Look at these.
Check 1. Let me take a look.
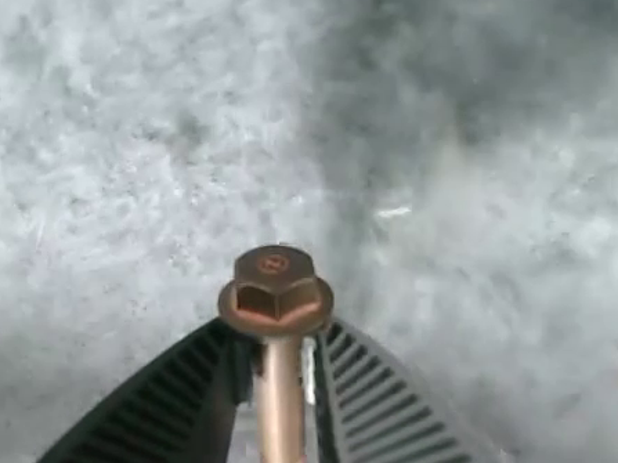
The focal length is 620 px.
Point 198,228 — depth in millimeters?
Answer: 149
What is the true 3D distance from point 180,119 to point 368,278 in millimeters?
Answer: 59
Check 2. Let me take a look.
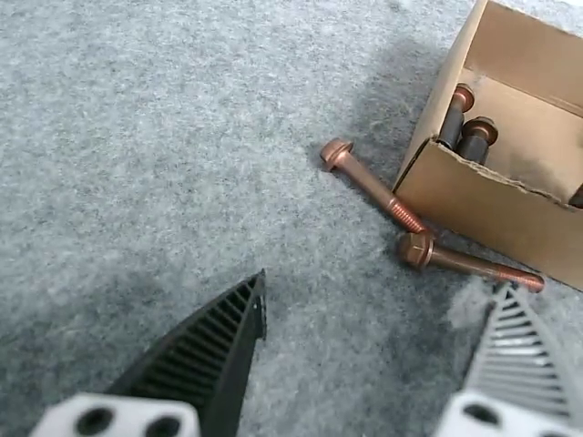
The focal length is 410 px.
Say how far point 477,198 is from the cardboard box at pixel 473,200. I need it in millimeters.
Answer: 3
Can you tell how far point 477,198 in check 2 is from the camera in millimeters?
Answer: 188
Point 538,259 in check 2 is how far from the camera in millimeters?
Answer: 203
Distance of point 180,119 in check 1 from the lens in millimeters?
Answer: 137
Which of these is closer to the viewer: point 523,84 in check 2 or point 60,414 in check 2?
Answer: point 60,414 in check 2
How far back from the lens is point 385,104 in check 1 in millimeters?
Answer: 136
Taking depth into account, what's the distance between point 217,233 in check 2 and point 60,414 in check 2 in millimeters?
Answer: 119
